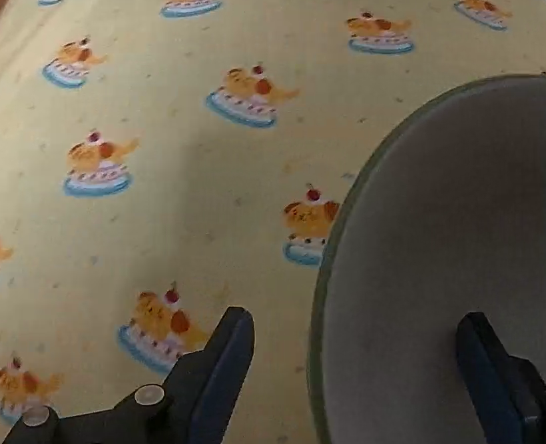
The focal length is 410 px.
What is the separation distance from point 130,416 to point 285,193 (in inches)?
4.90

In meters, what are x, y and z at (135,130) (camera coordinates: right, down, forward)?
(-0.070, -0.045, 0.195)

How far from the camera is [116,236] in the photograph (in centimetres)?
17.8

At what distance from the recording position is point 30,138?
0.646 ft

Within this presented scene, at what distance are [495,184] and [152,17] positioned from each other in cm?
21.4

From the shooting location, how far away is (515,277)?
4.26 inches

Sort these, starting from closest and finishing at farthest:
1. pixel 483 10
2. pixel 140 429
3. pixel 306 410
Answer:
pixel 140 429 < pixel 306 410 < pixel 483 10

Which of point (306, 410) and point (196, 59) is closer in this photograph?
point (306, 410)

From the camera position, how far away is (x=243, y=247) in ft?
0.572

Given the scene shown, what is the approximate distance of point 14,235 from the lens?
18.0 cm

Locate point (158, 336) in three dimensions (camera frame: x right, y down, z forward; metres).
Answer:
(-0.050, 0.048, 0.164)

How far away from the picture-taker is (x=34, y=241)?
179mm

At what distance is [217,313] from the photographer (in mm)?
166

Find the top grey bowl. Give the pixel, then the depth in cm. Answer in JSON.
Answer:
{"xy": [515, 237], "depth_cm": 10.6}

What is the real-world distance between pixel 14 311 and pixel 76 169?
3.02 inches

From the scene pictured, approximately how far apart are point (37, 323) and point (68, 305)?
0.068 feet

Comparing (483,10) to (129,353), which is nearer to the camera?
(129,353)

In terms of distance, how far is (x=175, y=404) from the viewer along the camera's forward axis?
0.078m
